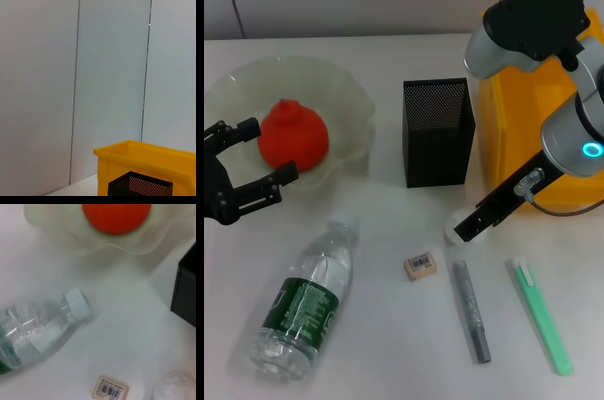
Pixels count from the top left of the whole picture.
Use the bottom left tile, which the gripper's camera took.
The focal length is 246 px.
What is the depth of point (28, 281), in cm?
31.5
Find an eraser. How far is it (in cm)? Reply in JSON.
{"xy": [109, 388], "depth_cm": 24.6}
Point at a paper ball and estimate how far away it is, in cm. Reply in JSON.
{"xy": [179, 387], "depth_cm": 24.8}
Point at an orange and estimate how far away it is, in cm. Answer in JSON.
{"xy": [116, 216], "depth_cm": 28.6}
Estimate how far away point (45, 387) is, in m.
0.265
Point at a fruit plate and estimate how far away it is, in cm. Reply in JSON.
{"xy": [69, 236], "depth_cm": 33.2}
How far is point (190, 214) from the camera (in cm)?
29.2
